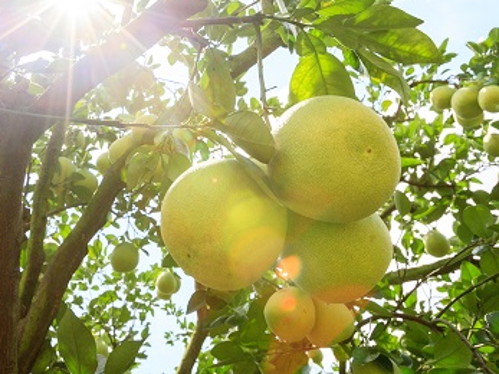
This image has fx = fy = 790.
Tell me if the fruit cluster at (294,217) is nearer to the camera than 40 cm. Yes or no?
no
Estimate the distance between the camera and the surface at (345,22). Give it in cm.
Roughly 91.1 cm.
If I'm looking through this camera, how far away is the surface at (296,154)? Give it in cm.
Approximately 80.7 cm.
